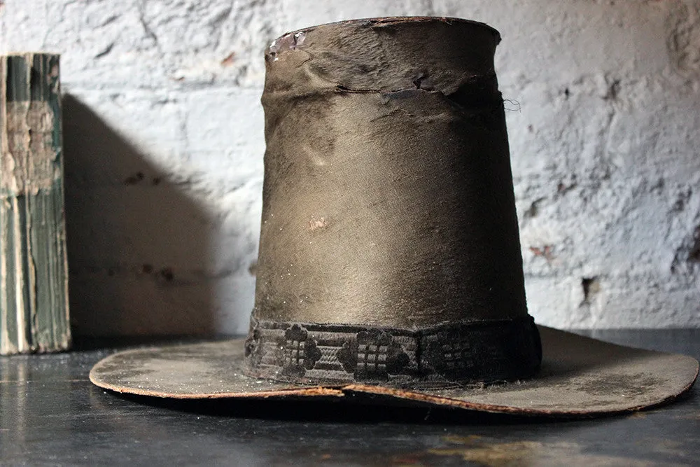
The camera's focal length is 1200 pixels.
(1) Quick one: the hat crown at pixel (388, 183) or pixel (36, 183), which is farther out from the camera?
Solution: Pixel (36, 183).
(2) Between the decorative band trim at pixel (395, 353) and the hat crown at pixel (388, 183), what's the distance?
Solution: Around 10.6 centimetres.
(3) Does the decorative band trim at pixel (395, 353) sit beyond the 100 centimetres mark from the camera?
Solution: No.
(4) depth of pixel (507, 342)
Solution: Around 76.2 centimetres.
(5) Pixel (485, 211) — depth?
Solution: Around 77.2 centimetres.
